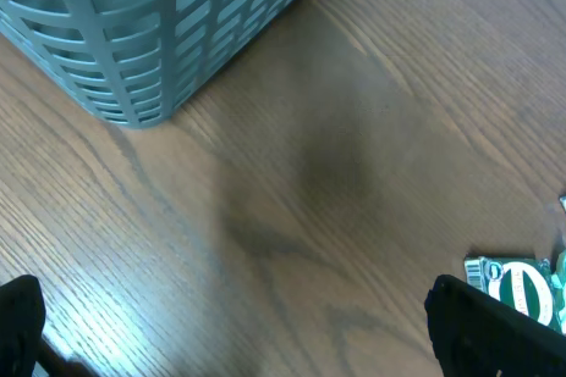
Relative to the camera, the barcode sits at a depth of 0.338 m.
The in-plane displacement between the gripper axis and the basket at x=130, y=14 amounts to 0.041 m to the left and 0.055 m up.
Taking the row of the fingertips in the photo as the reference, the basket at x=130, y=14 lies above it.
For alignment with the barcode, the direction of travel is right.
